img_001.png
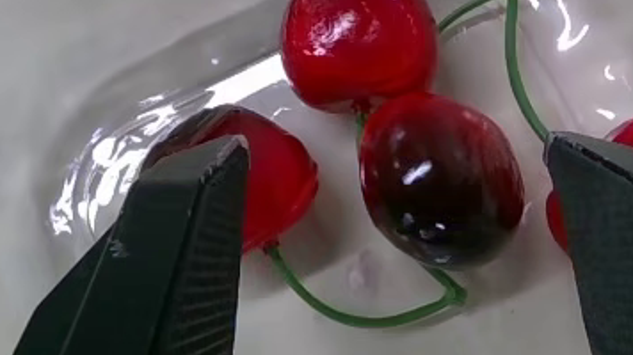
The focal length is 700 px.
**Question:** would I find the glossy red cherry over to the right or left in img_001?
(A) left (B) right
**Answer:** (B) right

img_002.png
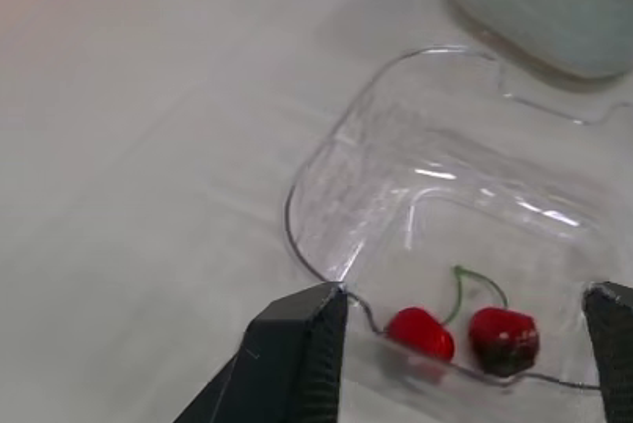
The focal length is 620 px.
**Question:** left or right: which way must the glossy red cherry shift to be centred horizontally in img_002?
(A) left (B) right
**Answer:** (A) left

